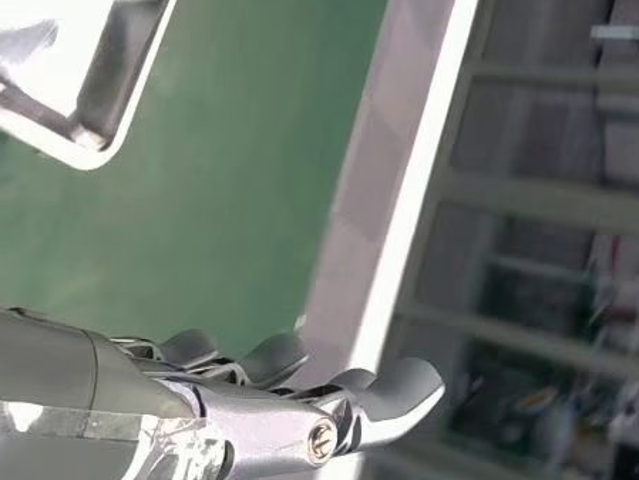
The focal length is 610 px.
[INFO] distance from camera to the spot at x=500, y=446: 247.6 cm
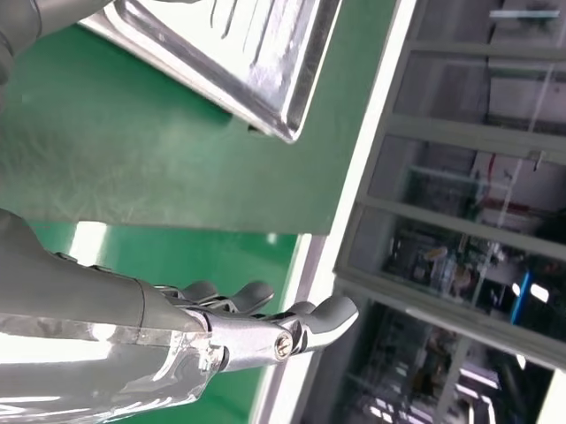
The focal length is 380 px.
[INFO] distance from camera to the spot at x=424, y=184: 265.2 cm
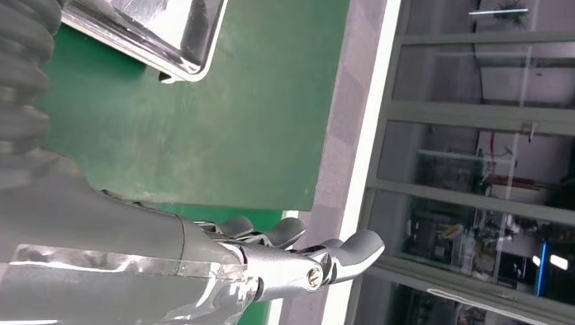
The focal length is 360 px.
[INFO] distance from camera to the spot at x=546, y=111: 217.0 cm
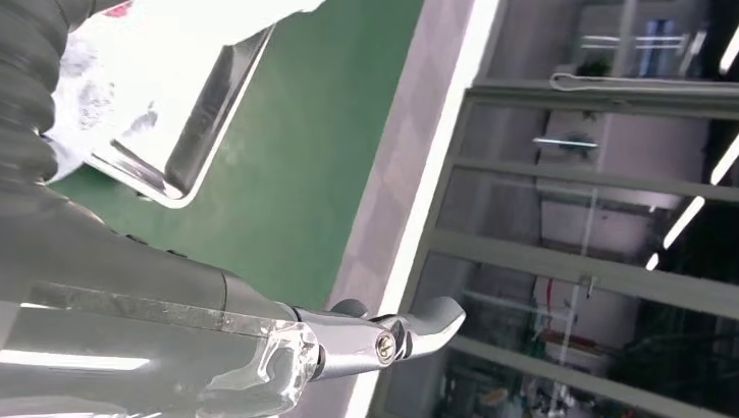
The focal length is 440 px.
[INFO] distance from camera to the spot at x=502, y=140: 292.1 cm
